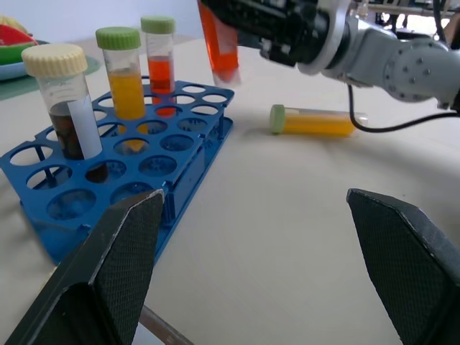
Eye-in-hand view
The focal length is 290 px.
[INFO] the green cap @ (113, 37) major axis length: 33 mm
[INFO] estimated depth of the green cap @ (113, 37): 218 mm
